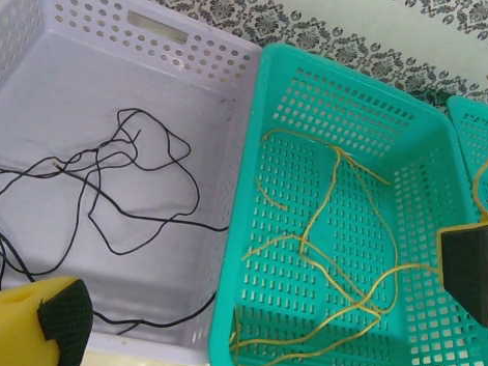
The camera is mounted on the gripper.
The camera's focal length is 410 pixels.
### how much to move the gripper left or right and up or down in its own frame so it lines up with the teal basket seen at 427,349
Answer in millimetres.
right by 138, down by 288

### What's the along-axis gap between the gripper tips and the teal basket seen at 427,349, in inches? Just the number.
8.3

